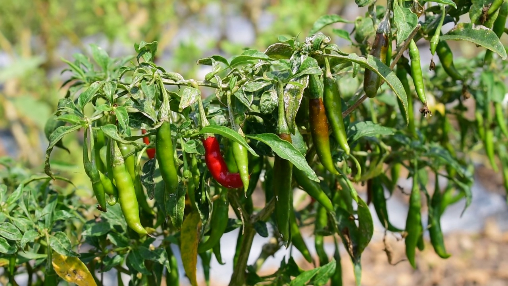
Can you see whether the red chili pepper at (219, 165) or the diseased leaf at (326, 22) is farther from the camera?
diseased leaf
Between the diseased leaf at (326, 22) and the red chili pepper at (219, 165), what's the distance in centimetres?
18.7
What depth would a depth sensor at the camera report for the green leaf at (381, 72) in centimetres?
47.9
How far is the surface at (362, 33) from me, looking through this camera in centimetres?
59.0
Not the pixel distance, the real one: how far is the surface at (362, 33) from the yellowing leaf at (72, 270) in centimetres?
26.5
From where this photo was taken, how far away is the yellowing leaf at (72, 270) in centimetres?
54.1
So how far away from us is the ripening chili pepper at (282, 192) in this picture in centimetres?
50.6
